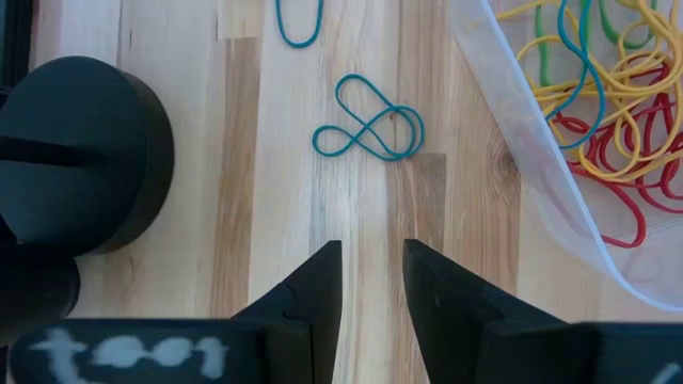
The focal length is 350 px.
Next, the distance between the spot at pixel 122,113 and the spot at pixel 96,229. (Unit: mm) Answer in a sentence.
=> The distance of the spot at pixel 122,113 from the spot at pixel 96,229 is about 86 mm.
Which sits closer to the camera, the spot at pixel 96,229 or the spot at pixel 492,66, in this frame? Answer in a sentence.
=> Between the spot at pixel 96,229 and the spot at pixel 492,66, the lens is nearest to the spot at pixel 492,66.
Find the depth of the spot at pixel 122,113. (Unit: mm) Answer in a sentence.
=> The range from the camera to the spot at pixel 122,113 is 246 mm.
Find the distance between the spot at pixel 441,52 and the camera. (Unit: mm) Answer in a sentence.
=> The z-distance from the camera to the spot at pixel 441,52 is 220 mm.
